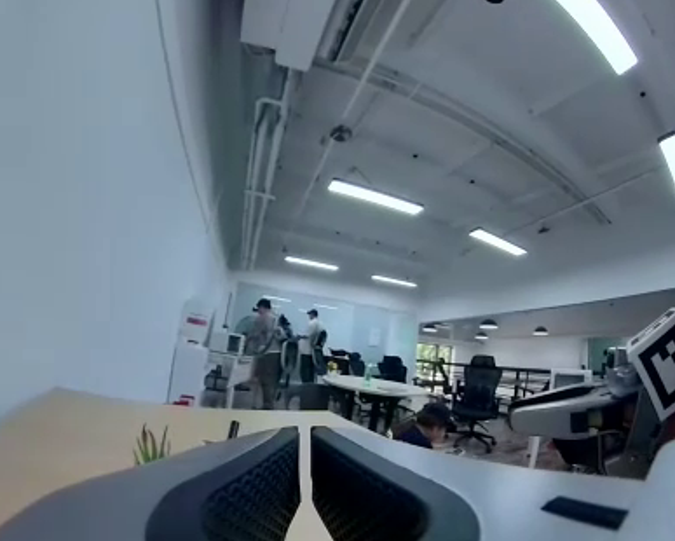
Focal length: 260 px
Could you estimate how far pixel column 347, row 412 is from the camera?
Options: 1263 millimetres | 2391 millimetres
2391 millimetres
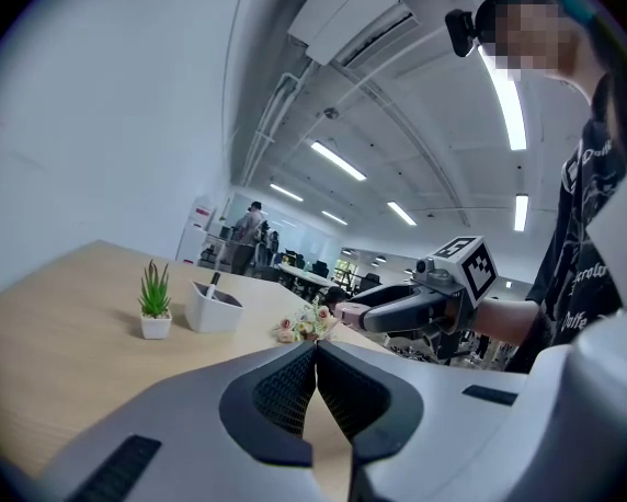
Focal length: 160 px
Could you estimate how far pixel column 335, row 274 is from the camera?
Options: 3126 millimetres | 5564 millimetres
5564 millimetres
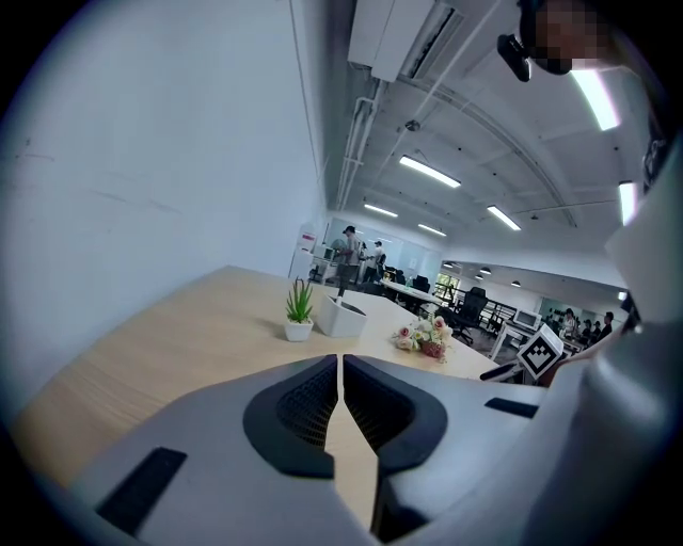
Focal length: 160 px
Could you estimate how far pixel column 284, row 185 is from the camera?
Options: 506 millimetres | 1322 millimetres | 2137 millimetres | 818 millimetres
1322 millimetres
